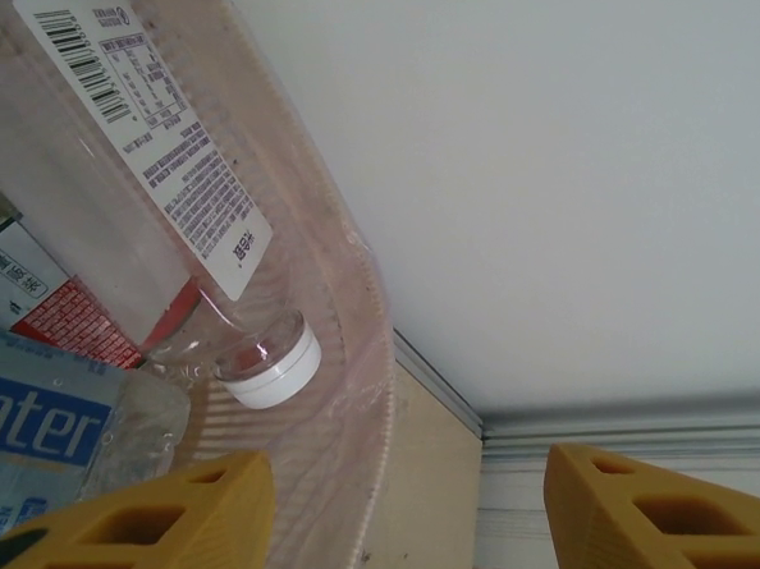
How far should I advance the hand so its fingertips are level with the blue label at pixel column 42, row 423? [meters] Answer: The along-axis distance from the fingertips to the blue label at pixel column 42, row 423 works out to 0.029 m.
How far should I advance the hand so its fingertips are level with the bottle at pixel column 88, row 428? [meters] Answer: The along-axis distance from the fingertips to the bottle at pixel column 88, row 428 works out to 0.033 m.
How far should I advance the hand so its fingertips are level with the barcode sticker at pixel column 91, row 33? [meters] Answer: The along-axis distance from the fingertips to the barcode sticker at pixel column 91, row 33 works out to 0.088 m.
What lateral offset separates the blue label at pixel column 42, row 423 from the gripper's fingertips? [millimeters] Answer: With respect to the gripper tips, the lateral displacement of the blue label at pixel column 42, row 423 is 94 mm to the left.
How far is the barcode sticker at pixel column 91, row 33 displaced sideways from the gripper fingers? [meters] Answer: The lateral shift required before the jaws line up with the barcode sticker at pixel column 91, row 33 is 0.089 m to the left.
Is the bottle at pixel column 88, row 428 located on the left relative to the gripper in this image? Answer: yes
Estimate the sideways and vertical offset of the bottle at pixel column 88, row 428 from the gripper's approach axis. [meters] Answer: To line the gripper up with the bottle at pixel column 88, row 428 in its own frame, it should move 0.085 m to the left and 0.022 m down.
